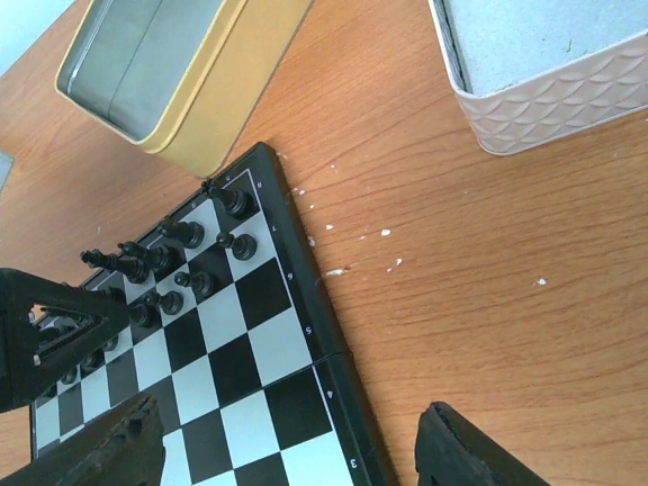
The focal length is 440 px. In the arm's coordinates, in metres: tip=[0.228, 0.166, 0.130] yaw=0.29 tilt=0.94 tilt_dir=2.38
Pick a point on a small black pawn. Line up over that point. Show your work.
Small black pawn: pixel (244, 246)
Spot straight below the gripper: (454, 407)
Offset right in the picture ≈ -0.099 m
Offset up in the picture ≈ 0.087 m
Picture right, in the arm's axes = (cos(yaw), sin(yaw)) = (cos(0.29), sin(0.29)) = (0.958, 0.286)
Picture up, in the arm's axes = (-sin(yaw), cos(yaw)) = (-0.286, 0.958)
Move = offset right × picture right + offset up × picture up = -0.099 × (0.958, 0.286) + 0.087 × (-0.286, 0.958) = (-0.120, 0.055) m
Target = tip + move = (0.228, 0.166) + (-0.120, 0.055) = (0.108, 0.221) m
Distance to move = √((-0.120)² + 0.055²) = 0.132 m
Already lined up (within 0.02 m)? 0.132 ≥ 0.02, so no
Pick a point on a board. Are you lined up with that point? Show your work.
Board: pixel (277, 456)
Spot straight below the gripper: (454, 407)
Offset right in the picture ≈ -0.083 m
Offset up in the picture ≈ -0.022 m
Picture right, in the arm's axes = (cos(yaw), sin(yaw)) = (cos(0.29), sin(0.29)) = (0.958, 0.286)
Picture up, in the arm's axes = (-sin(yaw), cos(yaw)) = (-0.286, 0.958)
Move = offset right × picture right + offset up × picture up = -0.083 × (0.958, 0.286) + (-0.022) × (-0.286, 0.958) = (-0.073, -0.045) m
Target = tip + move = (0.228, 0.166) + (-0.073, -0.045) = (0.155, 0.121) m
Distance to move = √((-0.073)² + (-0.045)²) = 0.086 m
Lined up (within 0.02 m)? 0.086 ≥ 0.02, so no
